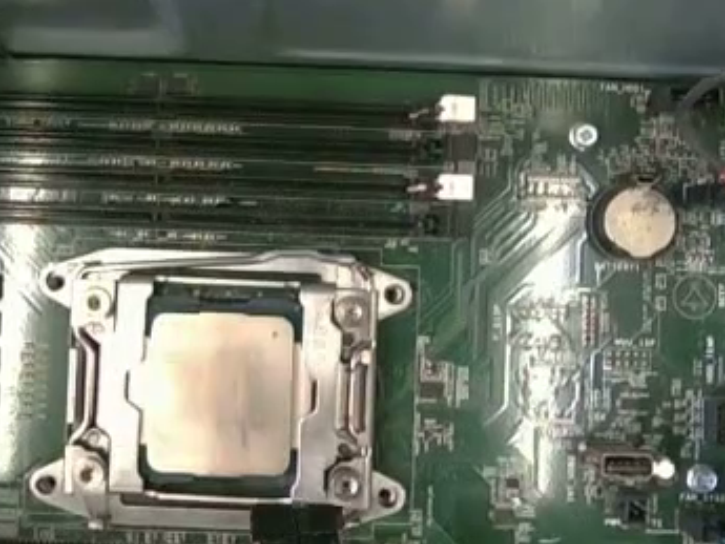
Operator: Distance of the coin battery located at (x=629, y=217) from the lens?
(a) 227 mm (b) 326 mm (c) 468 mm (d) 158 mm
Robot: a
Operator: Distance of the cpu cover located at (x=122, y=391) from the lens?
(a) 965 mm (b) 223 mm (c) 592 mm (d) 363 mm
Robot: b
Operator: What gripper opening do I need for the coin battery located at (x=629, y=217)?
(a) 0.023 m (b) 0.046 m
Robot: a
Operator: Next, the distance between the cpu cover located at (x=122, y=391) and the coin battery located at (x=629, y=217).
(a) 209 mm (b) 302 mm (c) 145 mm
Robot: c
